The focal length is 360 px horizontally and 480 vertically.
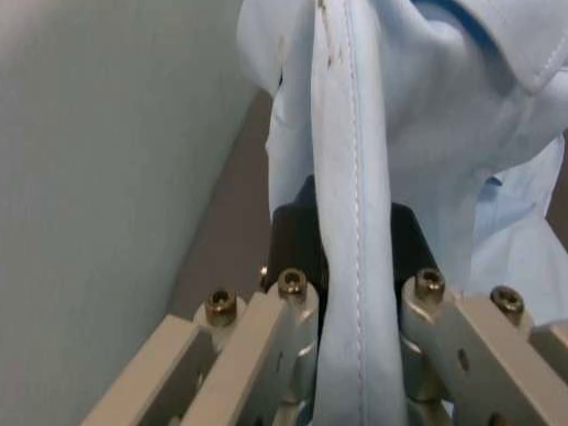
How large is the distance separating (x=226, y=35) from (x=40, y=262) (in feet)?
1.633

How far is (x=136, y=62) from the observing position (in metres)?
0.581

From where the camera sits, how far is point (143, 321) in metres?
0.631

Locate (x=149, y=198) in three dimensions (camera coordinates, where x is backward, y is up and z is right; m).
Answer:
(-0.625, 0.020, -0.231)

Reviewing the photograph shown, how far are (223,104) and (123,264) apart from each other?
339mm

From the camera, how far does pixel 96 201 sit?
1.757 feet

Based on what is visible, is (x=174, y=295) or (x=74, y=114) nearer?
(x=74, y=114)

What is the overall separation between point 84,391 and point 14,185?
0.247 meters

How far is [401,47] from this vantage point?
13.2cm

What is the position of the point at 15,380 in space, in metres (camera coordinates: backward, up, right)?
(-0.455, -0.155, -0.331)

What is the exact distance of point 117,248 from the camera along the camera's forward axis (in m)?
0.574

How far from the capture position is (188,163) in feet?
2.313

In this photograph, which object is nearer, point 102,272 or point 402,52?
point 402,52

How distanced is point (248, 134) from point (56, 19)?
41.6 centimetres

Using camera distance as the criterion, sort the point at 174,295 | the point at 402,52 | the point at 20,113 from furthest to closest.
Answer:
the point at 174,295 → the point at 20,113 → the point at 402,52

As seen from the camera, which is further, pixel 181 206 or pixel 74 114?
pixel 181 206

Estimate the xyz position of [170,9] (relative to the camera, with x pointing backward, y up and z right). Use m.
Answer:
(-0.635, 0.273, -0.201)

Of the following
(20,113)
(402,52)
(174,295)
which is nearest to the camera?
(402,52)

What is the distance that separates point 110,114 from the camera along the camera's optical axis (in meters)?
0.545

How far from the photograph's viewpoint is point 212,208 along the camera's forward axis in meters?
0.749

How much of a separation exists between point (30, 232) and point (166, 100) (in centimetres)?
27.2

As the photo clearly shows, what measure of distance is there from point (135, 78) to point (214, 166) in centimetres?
23.1

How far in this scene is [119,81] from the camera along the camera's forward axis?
0.555 meters
